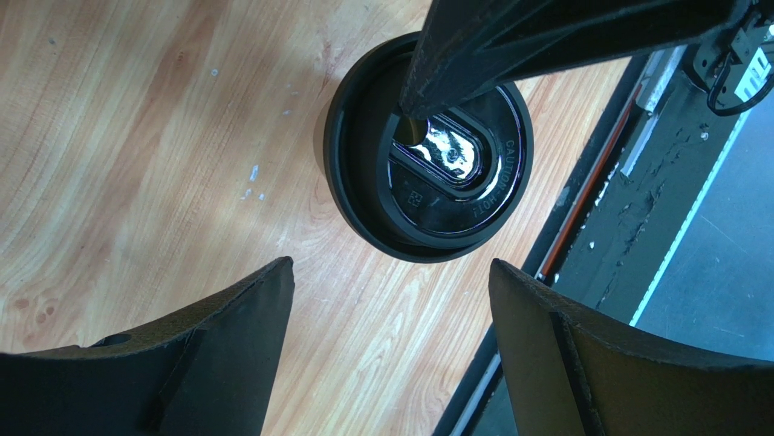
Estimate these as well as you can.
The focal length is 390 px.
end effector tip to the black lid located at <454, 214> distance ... 3cm
